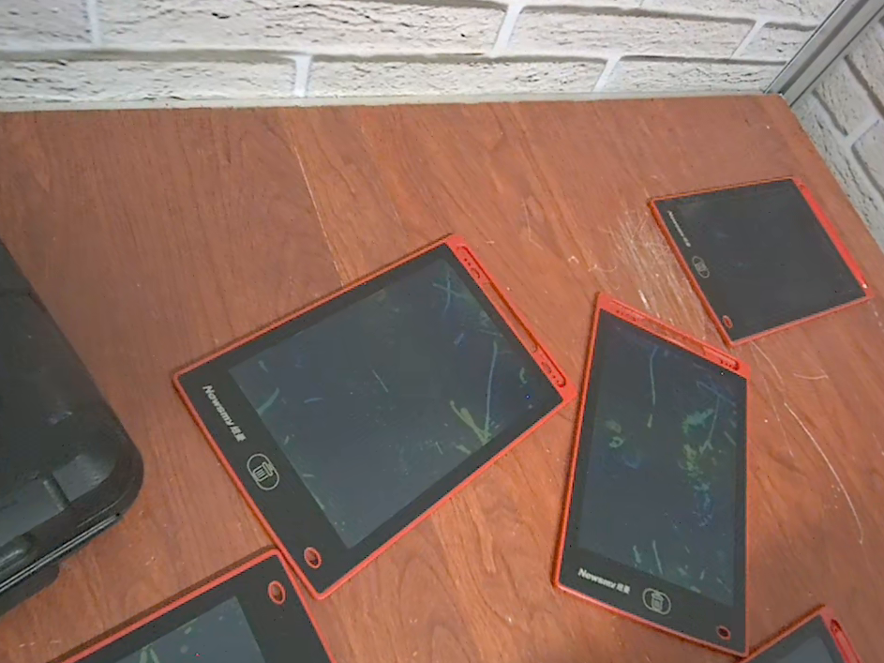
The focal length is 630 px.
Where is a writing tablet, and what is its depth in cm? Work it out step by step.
Position in the image: (655, 487)
Endpoints: (648, 623), (688, 336)
Apparent size = sqrt((688 - 648)**2 + (623 - 336)**2) = 290 px
Real size ~ 21.6 cm
Distance = focal length * real size / apparent size = 630 * 21.6 / 290 = 46.9 cm
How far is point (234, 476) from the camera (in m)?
0.345
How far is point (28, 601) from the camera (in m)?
0.294
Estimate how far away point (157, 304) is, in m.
0.372
